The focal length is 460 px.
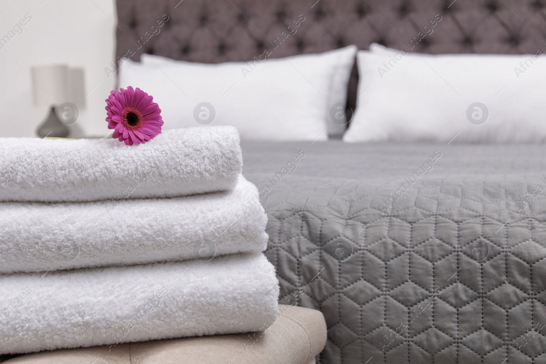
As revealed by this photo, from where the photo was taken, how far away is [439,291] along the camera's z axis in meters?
0.57

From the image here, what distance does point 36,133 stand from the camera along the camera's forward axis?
7.18 ft

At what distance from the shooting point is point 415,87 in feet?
4.67

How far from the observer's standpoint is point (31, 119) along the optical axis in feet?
7.50

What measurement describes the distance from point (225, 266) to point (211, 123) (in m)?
1.15

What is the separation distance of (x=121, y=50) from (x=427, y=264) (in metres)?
1.80

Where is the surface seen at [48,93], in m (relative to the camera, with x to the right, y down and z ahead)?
(-0.94, -0.37, 1.93)

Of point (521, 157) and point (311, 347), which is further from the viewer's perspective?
point (521, 157)

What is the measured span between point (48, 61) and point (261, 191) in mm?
1917

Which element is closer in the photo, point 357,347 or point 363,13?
point 357,347

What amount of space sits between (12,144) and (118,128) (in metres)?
0.10

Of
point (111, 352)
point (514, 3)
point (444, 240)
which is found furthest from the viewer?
point (514, 3)

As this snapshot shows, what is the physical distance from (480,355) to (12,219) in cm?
53

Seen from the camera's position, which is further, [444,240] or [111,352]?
[444,240]

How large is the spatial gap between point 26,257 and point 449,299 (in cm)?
47

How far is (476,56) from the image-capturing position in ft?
4.84

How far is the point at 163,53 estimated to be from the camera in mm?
1993

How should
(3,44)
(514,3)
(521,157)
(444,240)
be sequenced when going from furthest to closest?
(3,44), (514,3), (521,157), (444,240)

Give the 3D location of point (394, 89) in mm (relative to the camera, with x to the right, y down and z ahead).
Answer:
(381, -291, 1451)

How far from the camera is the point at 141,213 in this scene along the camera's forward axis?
440 mm

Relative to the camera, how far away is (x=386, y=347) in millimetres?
588

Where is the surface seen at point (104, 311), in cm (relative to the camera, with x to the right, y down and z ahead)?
(-16, 12, 43)

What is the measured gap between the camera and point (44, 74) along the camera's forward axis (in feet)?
6.26
